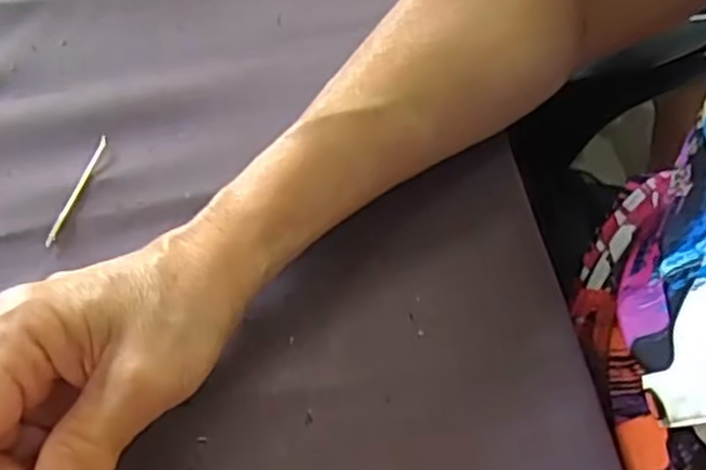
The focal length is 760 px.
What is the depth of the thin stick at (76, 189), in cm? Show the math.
Edges: (107, 137), (46, 249)
True size ≈ 5.5 cm
Apparent size = √((107 - 46)² + (249 - 137)²) = 128 px
Distance = focal length · true size / apparent size = 760 · 5.5 / 128 = 32.7 cm
